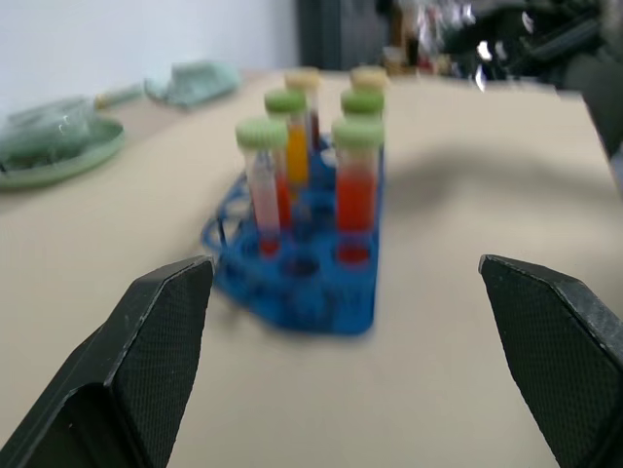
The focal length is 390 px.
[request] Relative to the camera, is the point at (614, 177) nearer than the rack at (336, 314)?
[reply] no
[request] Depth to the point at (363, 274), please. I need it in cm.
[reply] 23.7 cm
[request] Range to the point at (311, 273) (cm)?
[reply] 25.7 cm
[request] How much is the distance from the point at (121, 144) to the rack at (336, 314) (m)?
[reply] 0.428 m
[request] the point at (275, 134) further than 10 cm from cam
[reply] yes
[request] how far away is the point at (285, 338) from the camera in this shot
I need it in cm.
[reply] 25.1 cm
